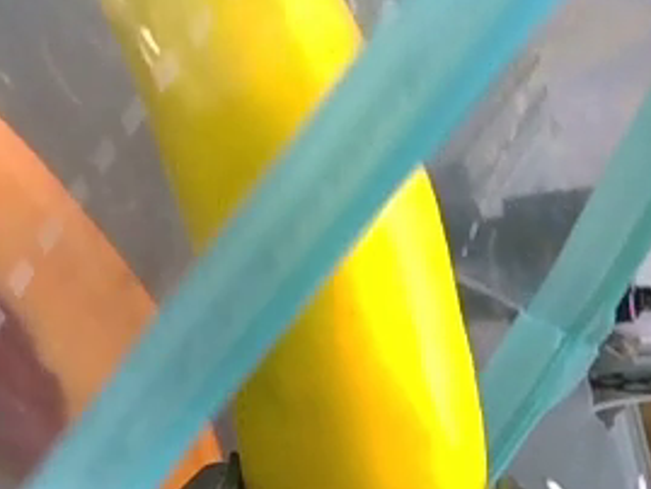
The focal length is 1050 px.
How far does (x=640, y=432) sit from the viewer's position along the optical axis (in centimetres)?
103.7

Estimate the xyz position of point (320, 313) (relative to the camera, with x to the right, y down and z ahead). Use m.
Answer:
(0.000, 0.008, 0.116)

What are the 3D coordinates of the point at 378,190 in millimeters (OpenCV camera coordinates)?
(6, -6, 112)

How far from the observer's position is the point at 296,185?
112 millimetres

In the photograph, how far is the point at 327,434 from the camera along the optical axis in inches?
4.60

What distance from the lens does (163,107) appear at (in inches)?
4.88

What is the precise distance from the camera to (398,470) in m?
0.118

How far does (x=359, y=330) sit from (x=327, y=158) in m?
0.020

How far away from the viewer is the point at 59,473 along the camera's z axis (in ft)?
0.374

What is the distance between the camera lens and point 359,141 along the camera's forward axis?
0.111 metres

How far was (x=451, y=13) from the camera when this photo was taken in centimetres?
10.7

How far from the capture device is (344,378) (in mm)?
117

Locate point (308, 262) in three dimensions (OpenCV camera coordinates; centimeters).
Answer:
(-0.2, 0.2, 11.4)
